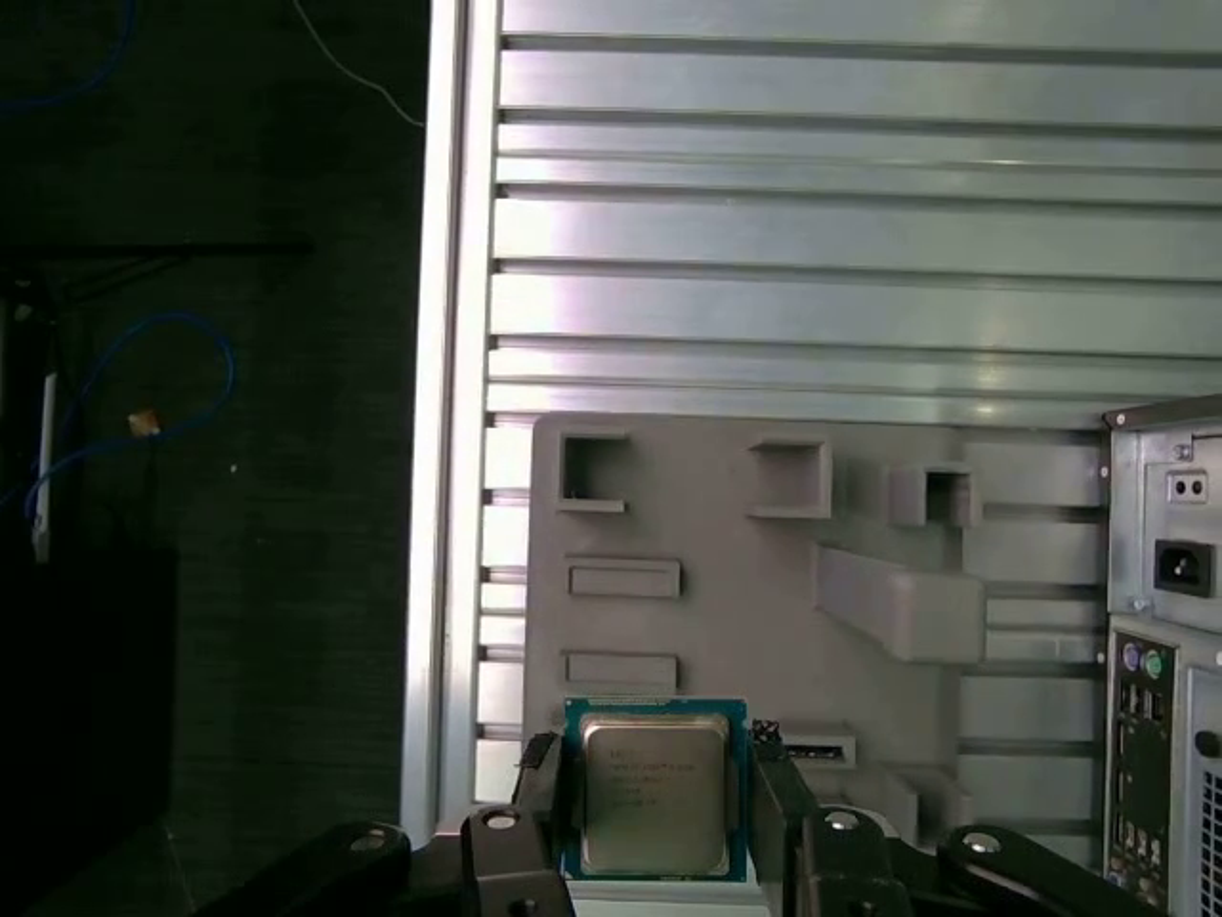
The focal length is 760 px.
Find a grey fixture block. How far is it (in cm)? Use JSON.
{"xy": [923, 616], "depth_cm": 24.0}
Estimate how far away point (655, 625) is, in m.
0.378
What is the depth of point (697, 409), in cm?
38.9
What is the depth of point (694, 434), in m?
0.383
